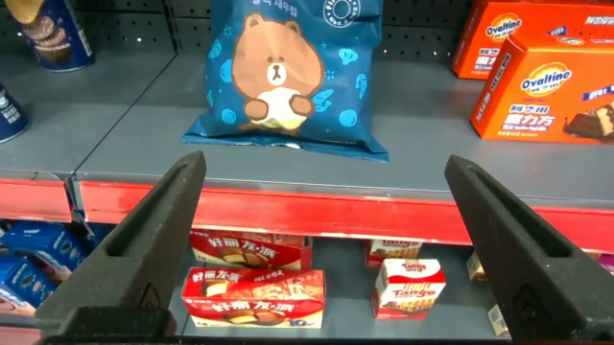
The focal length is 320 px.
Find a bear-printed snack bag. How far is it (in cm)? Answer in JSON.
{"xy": [289, 73], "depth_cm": 25.3}
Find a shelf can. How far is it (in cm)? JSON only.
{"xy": [52, 30], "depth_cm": 37.2}
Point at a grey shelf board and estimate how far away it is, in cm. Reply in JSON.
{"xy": [425, 100], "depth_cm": 37.5}
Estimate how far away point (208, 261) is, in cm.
62.2
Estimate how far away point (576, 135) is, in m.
0.309
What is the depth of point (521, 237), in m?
0.082
